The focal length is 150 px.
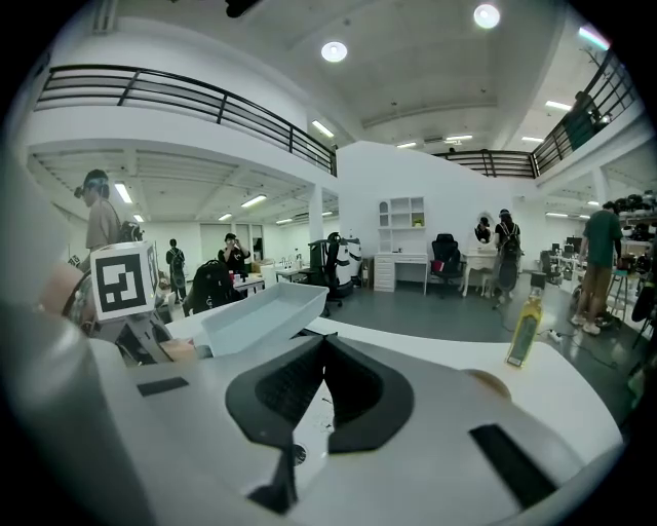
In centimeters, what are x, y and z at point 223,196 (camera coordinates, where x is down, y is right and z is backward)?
(-182.6, -303.3, -373.9)

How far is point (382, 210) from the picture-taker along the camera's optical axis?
10.493 ft

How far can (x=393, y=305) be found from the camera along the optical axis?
234.8 centimetres

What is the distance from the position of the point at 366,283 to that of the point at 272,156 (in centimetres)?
305.0

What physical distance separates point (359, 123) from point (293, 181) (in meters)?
4.969

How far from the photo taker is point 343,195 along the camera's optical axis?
3727 millimetres

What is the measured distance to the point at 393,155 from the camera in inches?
116.32

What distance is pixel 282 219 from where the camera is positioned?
20.222ft

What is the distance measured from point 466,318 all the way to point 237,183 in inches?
195.70

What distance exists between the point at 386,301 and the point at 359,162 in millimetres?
3233

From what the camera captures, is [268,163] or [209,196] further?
[209,196]

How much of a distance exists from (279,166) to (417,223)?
2877 millimetres

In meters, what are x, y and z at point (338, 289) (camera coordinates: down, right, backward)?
(0.496, 0.157, -2.618)

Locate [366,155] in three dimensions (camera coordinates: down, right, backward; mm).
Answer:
(-2538, 918, -3267)

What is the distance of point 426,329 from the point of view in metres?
1.610

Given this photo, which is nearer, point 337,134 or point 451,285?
point 451,285

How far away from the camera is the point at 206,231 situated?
5.500 metres

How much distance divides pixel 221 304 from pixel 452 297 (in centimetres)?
336.0

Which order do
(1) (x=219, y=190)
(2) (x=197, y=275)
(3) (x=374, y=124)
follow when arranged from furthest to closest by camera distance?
(3) (x=374, y=124)
(1) (x=219, y=190)
(2) (x=197, y=275)

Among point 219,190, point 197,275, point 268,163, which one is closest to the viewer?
point 197,275

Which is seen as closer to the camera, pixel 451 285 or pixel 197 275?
pixel 197 275

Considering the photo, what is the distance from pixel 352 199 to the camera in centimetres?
360.7

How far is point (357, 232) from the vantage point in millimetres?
3629
